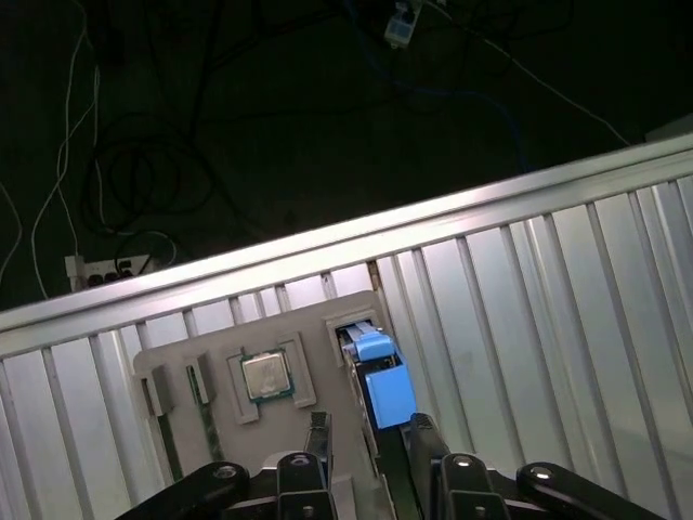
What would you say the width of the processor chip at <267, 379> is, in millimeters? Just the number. 33
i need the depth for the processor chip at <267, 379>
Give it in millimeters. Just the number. 338
